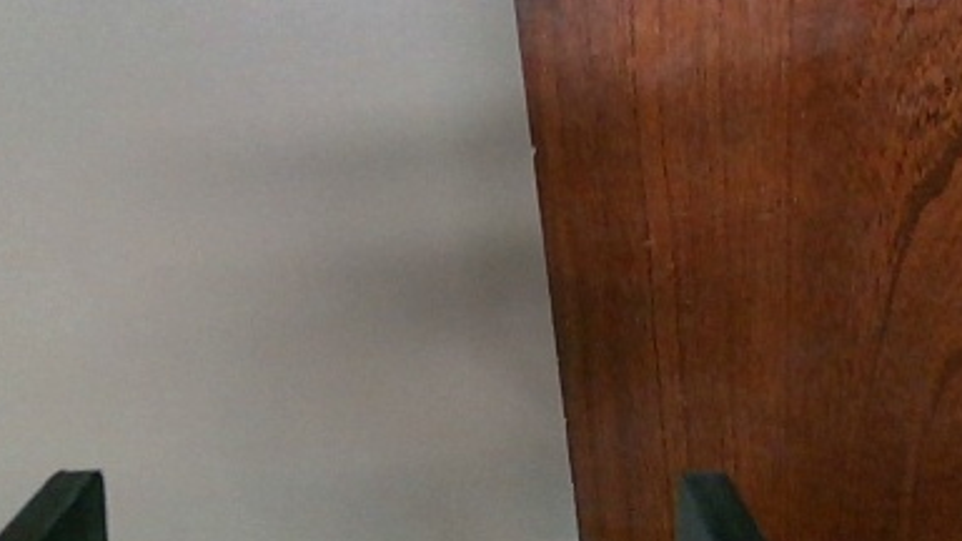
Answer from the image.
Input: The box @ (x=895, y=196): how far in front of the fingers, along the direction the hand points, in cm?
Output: 17.2 centimeters
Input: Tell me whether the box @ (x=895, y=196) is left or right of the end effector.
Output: Right
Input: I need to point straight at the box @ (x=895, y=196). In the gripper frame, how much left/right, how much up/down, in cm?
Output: Right by 16.2 centimeters and up by 2.4 centimeters
